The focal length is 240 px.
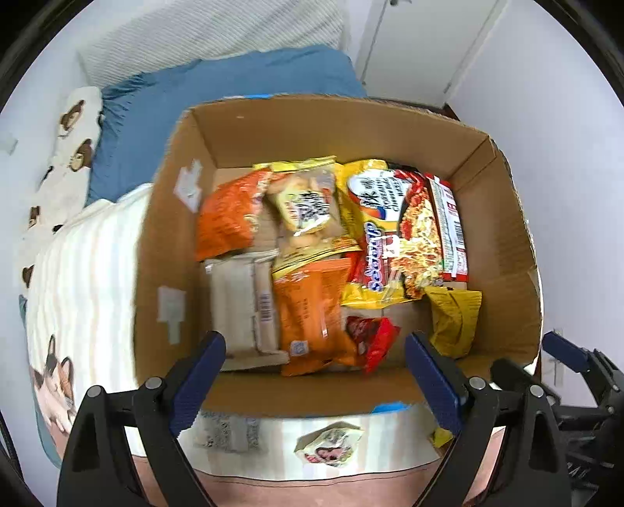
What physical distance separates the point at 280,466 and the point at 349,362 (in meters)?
0.164

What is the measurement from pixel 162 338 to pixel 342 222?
0.213 metres

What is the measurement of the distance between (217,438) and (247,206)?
0.263 meters

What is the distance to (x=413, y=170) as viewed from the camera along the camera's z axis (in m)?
0.277

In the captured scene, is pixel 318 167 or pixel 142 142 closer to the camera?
pixel 318 167

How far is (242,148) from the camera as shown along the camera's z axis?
0.818 feet

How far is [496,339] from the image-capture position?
20.6 centimetres

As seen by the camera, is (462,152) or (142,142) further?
(142,142)

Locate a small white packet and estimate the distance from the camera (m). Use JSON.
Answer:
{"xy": [332, 445], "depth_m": 0.213}

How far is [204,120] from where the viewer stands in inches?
7.84

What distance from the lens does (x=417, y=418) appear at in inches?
9.14

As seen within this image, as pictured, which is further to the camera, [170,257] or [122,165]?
[122,165]

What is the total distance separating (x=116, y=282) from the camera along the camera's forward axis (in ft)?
0.736

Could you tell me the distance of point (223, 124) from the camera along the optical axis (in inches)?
8.24

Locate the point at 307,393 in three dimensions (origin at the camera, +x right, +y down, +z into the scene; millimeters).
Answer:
(-6, 104, 170)

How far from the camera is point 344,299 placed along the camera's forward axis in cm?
23.8

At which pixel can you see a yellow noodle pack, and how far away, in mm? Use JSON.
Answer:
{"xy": [384, 233], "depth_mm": 238}

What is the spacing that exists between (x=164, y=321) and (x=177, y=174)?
0.132m

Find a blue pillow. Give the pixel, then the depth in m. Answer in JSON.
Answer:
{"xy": [221, 77], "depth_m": 0.782}

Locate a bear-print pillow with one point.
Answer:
(74, 140)

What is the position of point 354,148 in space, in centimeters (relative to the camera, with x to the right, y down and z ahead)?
(4.6, -13.4, 25.7)

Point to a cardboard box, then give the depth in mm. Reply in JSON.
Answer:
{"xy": [503, 249], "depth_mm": 210}
